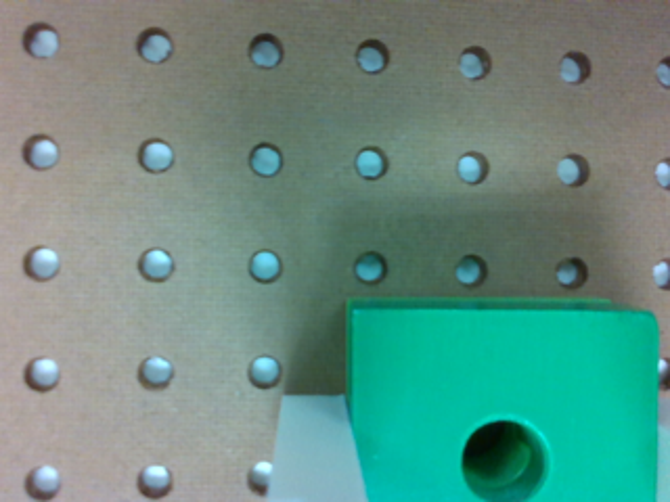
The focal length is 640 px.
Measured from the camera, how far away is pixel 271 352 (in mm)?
156

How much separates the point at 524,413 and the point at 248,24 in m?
0.107

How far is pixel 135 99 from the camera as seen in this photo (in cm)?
15.1

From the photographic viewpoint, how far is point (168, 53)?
15.3cm

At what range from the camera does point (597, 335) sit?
128 millimetres

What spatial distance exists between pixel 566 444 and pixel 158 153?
0.362ft

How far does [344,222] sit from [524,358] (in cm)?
5.4

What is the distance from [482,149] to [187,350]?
8.7cm

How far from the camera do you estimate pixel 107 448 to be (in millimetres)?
153

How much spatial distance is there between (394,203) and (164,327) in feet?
0.207

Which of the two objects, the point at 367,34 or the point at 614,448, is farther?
the point at 367,34

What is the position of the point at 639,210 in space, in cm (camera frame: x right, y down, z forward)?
(7.7, -1.0, 16.5)

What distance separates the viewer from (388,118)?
15.7 centimetres

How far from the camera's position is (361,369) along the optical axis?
128mm

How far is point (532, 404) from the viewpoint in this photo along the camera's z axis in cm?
12.8

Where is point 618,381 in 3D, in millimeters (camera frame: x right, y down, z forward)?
(56, 26, 128)

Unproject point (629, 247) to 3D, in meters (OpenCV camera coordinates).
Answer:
(0.074, 0.000, 0.164)

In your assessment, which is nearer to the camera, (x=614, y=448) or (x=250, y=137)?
(x=614, y=448)

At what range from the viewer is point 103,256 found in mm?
151

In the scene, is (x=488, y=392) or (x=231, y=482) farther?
(x=231, y=482)
